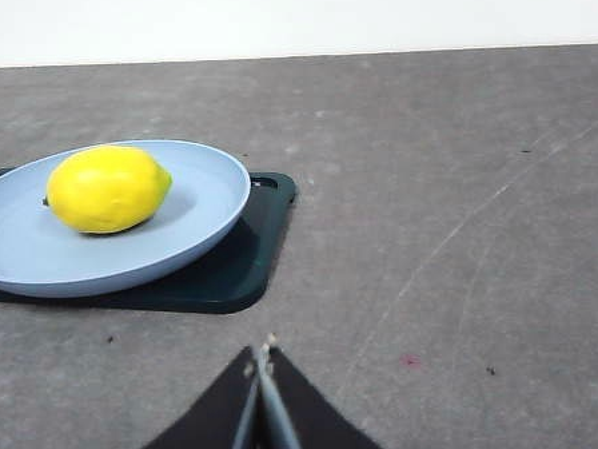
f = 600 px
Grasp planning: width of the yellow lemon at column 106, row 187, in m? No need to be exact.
It's about 0.08 metres across.
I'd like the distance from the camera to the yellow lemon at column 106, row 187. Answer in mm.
Close to 385 millimetres.
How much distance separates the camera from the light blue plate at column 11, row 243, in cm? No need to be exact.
About 41 centimetres from the camera.
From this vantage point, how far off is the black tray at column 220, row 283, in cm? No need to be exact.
Roughly 36 centimetres.
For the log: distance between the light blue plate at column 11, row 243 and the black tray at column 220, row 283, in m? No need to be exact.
Roughly 0.16 metres in a straight line.
